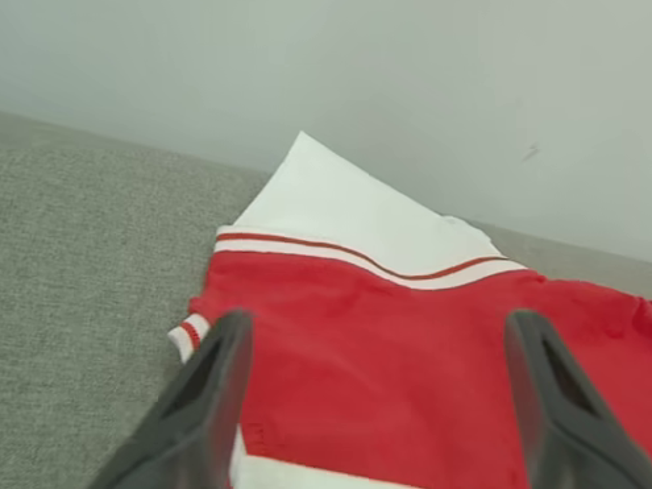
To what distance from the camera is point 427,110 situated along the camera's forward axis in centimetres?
49.8

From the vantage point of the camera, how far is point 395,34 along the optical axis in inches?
18.09

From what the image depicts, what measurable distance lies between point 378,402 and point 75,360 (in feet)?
0.305

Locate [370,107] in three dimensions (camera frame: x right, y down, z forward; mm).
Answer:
(33, -104, 488)

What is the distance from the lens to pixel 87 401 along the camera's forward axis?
18.3cm

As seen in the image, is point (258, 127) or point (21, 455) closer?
point (21, 455)

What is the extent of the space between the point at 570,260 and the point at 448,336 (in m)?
0.197

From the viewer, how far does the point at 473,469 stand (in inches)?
7.63

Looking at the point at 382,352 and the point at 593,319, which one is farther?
the point at 593,319

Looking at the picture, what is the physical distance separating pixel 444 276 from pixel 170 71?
0.263 metres

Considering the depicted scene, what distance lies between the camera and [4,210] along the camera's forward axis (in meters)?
0.240

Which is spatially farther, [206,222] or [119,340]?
[206,222]

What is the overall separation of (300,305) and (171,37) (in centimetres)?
27.3

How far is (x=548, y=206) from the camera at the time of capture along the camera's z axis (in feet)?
1.874

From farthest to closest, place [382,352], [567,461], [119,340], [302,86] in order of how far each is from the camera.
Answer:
[302,86]
[382,352]
[119,340]
[567,461]

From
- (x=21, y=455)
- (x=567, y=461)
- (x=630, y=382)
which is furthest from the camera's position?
(x=630, y=382)

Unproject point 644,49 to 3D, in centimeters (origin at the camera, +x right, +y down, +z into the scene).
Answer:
(24.9, -15.4, 49.5)

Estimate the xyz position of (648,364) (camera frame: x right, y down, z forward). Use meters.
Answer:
(0.149, 0.055, 0.289)

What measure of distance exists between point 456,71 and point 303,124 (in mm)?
121

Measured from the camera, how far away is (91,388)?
186mm

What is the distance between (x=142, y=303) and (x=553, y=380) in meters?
0.165

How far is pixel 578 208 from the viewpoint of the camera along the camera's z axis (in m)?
0.579

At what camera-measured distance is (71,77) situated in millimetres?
440
